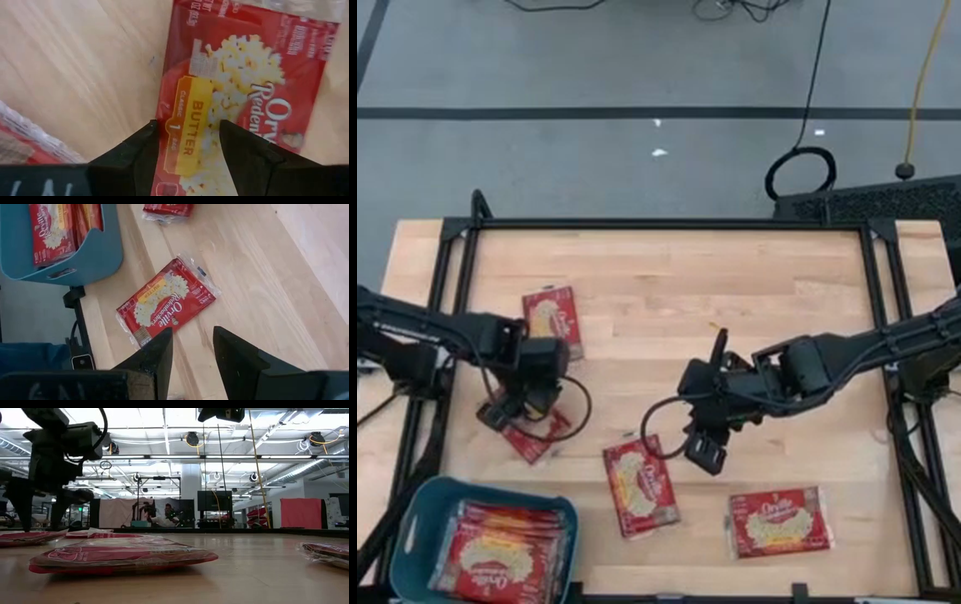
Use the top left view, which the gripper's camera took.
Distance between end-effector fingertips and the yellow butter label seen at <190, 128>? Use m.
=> About 0.004 meters straight-line.
